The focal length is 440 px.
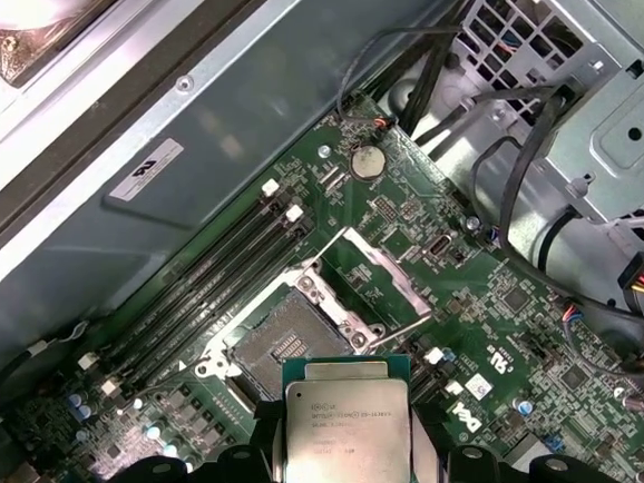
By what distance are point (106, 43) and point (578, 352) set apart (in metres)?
0.363

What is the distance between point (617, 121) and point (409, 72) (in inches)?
5.38

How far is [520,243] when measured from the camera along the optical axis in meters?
0.282

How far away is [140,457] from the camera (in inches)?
10.48

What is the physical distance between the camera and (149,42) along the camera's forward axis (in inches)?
11.66

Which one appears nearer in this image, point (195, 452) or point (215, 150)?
point (215, 150)

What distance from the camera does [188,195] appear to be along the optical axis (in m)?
0.214

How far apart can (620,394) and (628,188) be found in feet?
0.479

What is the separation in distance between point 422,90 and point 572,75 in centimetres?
9.0

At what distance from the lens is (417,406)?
0.142 meters

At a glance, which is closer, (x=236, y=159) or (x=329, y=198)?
(x=236, y=159)

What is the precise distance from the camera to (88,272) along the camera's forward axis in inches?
7.79

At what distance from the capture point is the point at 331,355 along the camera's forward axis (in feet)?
0.868

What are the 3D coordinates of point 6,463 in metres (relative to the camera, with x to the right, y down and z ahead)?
(-0.178, 0.125, 0.244)

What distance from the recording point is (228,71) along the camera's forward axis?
0.130m

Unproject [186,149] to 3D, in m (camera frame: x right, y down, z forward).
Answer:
(-0.052, -0.035, 0.169)

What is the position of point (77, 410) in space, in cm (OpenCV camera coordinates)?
(-15.0, 10.4, 26.7)

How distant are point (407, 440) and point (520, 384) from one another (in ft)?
0.499

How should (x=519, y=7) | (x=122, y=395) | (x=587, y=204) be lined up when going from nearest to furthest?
(x=587, y=204) < (x=519, y=7) < (x=122, y=395)

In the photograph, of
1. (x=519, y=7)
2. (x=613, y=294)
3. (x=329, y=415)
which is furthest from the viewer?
(x=613, y=294)

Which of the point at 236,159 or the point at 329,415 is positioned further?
the point at 236,159

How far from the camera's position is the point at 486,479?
0.095 meters

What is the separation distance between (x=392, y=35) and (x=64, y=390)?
289 mm
